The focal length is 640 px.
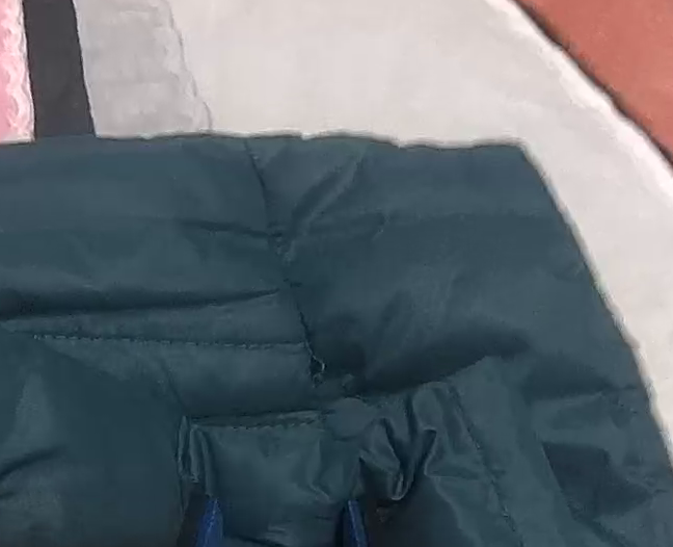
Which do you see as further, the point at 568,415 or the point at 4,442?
the point at 568,415

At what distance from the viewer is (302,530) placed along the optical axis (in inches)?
5.25

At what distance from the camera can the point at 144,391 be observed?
5.83 inches

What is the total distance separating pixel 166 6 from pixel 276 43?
0.069m

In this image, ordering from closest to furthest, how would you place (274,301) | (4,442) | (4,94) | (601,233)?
(4,442) → (274,301) → (4,94) → (601,233)

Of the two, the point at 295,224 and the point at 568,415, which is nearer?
the point at 568,415

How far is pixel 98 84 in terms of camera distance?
0.932 ft

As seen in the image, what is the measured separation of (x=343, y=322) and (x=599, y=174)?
0.755 feet

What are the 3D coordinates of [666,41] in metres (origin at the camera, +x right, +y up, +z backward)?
(0.301, 0.219, -0.506)

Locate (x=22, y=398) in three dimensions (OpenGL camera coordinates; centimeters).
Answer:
(-7.2, -2.7, -13.4)

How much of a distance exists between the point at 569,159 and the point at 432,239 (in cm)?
18.3

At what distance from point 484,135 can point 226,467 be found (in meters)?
0.242

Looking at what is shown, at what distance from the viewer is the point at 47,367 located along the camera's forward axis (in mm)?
141

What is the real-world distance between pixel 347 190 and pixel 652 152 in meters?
0.261

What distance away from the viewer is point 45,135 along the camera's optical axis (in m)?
0.257

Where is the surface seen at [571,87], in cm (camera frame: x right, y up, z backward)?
(15.2, 12.2, -38.4)

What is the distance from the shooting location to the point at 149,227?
17.8 centimetres

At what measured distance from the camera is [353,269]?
0.584 feet

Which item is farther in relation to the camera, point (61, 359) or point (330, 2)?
point (330, 2)

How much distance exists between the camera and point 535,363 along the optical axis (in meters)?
0.166

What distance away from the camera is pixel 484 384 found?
15.6 cm

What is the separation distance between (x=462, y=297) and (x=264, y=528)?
8.0cm

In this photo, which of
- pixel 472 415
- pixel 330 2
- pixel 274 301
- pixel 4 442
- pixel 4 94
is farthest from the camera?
pixel 330 2
